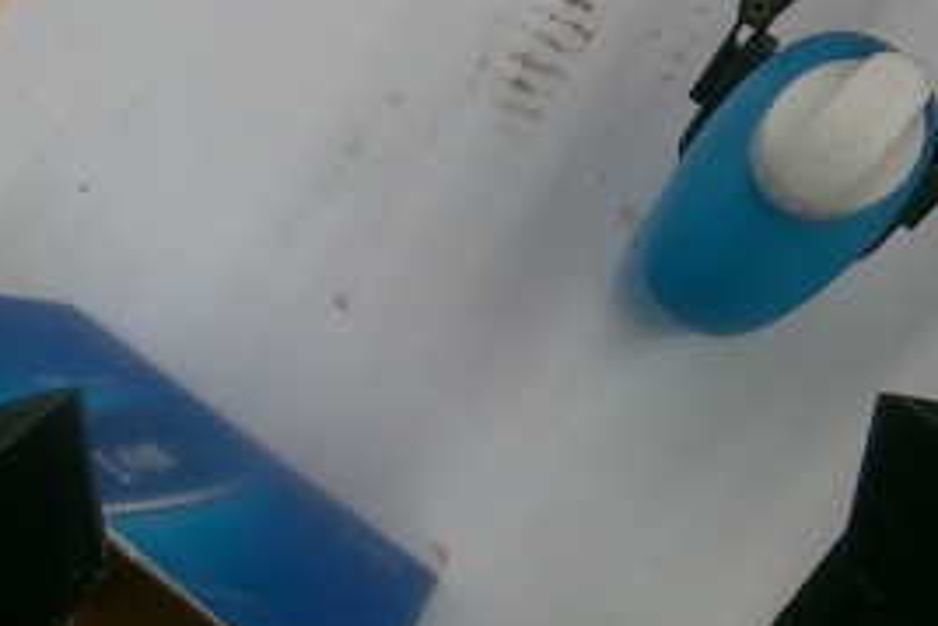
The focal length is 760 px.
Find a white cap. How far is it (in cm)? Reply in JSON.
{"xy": [841, 134], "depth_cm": 16.4}
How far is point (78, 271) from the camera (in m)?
0.41
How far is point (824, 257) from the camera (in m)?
0.19
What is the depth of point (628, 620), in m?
0.37
